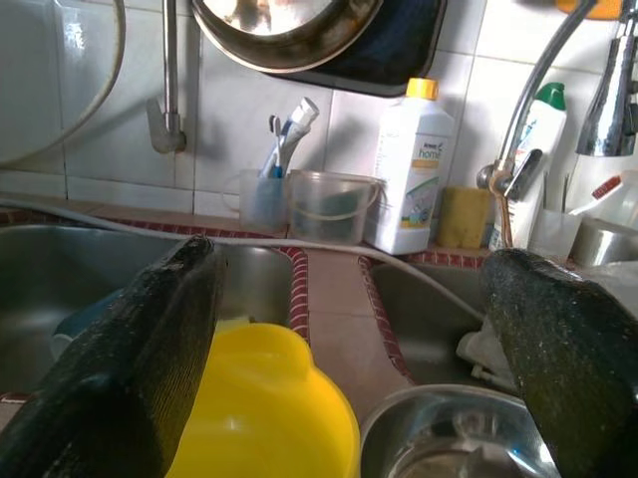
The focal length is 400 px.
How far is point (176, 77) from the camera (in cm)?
52.8
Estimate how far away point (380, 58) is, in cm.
50.9
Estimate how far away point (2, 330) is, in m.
0.499
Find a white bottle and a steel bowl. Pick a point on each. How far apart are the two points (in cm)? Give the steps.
White bottle: at (415, 133), depth: about 48.4 cm
Steel bowl: at (431, 430), depth: about 21.4 cm
Difference across the image: about 23.3 cm
Depth difference = 48.4 - 21.4 = 27.0 cm
Total distance = sqrt(difference across the image^2 + depth difference^2) = sqrt(23.3^2 + 27.0^2) = 35.7 cm
